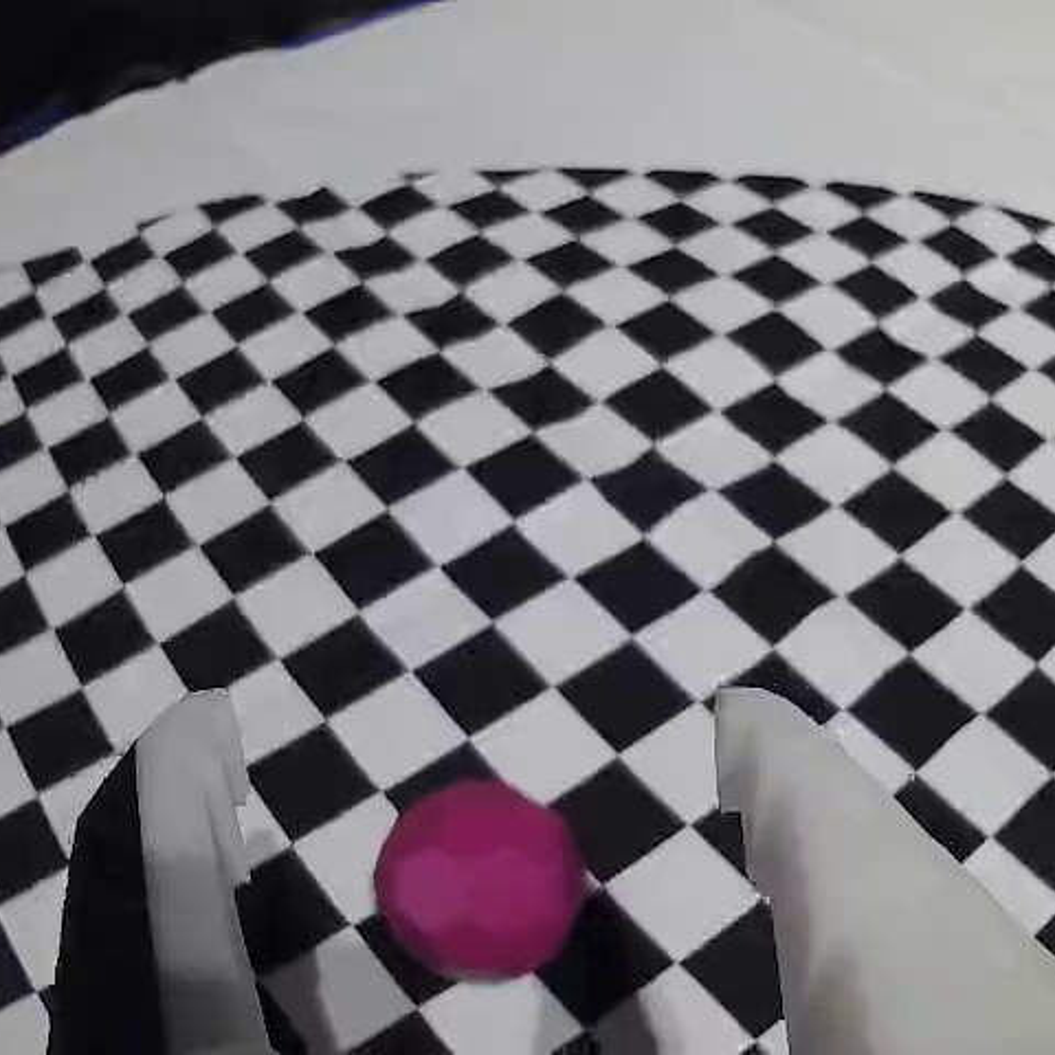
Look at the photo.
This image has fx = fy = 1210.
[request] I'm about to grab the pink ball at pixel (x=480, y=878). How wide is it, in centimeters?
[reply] Just about 3.2 centimeters.
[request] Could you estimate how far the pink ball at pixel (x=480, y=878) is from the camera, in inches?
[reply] About 7.0 inches from the camera.
